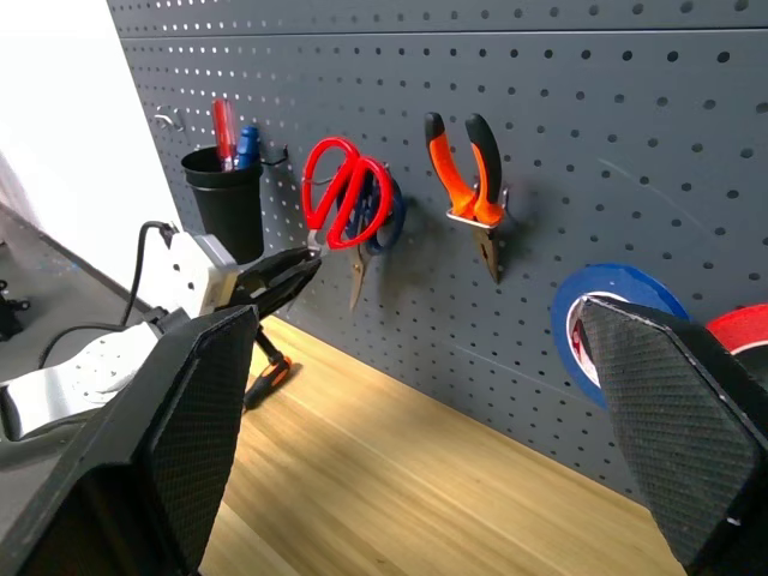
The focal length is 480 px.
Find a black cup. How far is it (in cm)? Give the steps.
Pixel: (238, 233)
Opposite edges: (200, 214), (259, 193)
Size in pixels = √((259 − 200)² + (214 − 193)²) = 63 px
Physical size ≈ 6.8 cm
Distance from the camera = focal length × physical size ÷ size in pixels = 480 × 6.8 ÷ 63 = 51.8 cm
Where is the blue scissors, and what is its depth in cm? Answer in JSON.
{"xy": [369, 198], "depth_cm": 42.5}
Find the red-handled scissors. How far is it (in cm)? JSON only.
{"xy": [348, 183], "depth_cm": 40.2}
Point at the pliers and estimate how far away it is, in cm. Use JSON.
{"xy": [475, 209], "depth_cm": 34.0}
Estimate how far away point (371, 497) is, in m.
0.46
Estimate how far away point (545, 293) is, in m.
0.40
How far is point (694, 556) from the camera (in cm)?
7.0
